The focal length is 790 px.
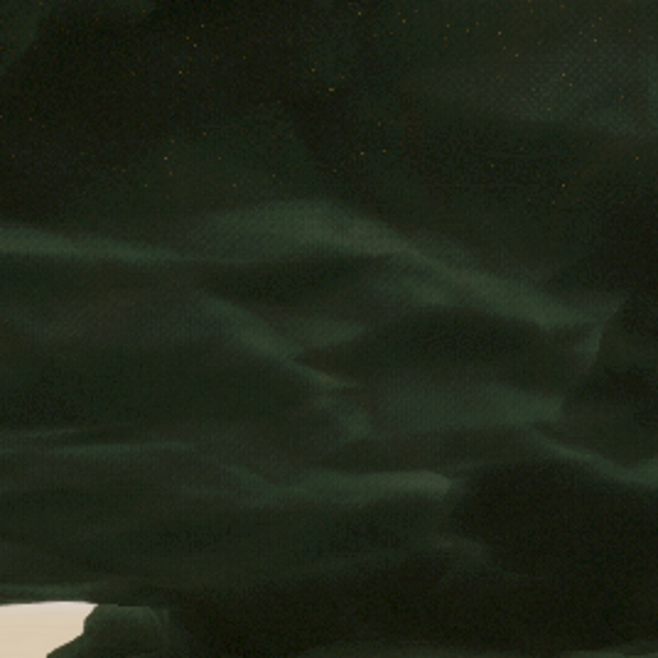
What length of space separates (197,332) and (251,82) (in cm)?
257

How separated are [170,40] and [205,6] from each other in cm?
27

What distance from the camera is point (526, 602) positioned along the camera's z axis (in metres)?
10.1

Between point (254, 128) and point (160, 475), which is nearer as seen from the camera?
point (254, 128)

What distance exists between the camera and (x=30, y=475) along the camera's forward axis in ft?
25.9

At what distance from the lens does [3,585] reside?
33.9 feet

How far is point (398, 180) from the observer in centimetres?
505

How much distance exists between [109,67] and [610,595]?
8.71 m

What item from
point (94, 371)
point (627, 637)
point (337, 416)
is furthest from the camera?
point (627, 637)

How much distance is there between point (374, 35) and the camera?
4.26 meters

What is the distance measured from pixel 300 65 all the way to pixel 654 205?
307 centimetres

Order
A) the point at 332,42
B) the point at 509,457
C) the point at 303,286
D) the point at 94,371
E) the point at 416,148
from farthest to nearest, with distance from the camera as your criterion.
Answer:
1. the point at 509,457
2. the point at 94,371
3. the point at 303,286
4. the point at 416,148
5. the point at 332,42

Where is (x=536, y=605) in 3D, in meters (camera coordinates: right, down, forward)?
(2.65, 3.52, 10.08)

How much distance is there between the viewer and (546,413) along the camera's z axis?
8.35m

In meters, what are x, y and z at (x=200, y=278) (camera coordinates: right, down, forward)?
(-0.94, -0.37, 5.71)

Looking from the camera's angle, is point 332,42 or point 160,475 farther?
point 160,475

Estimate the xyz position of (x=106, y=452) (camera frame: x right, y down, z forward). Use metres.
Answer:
(-2.19, 1.21, 7.77)

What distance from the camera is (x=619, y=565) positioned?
9534 millimetres

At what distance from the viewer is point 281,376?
285 inches

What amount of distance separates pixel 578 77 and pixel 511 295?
211 cm

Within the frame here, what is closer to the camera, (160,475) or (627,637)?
(160,475)

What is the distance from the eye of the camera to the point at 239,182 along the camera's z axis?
4.81m

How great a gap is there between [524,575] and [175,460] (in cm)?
496
